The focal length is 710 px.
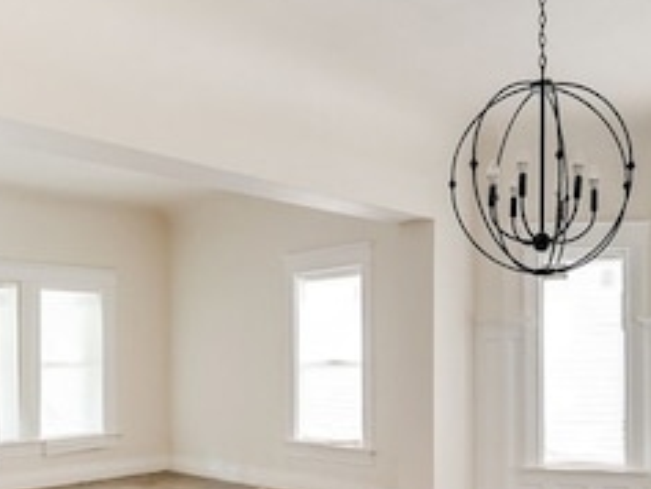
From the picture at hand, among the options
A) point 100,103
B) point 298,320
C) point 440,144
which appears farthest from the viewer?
point 298,320

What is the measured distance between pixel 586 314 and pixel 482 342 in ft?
2.71

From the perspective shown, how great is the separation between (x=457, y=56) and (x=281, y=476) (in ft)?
15.2

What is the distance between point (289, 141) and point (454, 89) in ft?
3.48

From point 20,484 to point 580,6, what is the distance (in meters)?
6.82

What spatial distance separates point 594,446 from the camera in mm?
4789

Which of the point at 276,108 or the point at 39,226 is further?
the point at 39,226

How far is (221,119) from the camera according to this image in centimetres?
420

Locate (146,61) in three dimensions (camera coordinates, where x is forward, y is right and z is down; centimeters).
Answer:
(395, -80, -84)

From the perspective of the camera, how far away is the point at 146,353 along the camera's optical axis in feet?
28.3

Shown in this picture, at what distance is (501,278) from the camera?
5252mm

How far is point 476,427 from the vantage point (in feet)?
17.3

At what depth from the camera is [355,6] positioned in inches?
143

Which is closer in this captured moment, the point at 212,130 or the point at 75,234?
the point at 212,130

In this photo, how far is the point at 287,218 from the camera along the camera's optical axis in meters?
7.35

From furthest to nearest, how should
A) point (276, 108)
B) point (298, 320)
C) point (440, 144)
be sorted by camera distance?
point (298, 320) > point (440, 144) > point (276, 108)

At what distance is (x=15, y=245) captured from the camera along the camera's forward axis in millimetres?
7937

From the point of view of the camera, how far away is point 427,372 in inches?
200

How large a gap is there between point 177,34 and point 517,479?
3610mm

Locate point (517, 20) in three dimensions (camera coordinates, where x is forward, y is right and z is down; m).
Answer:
(3.61, 0.97, -1.08)

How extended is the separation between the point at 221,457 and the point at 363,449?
85.1 inches

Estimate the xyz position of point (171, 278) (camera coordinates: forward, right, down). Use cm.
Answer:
(883, -165, 47)

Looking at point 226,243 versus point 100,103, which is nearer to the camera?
point 100,103
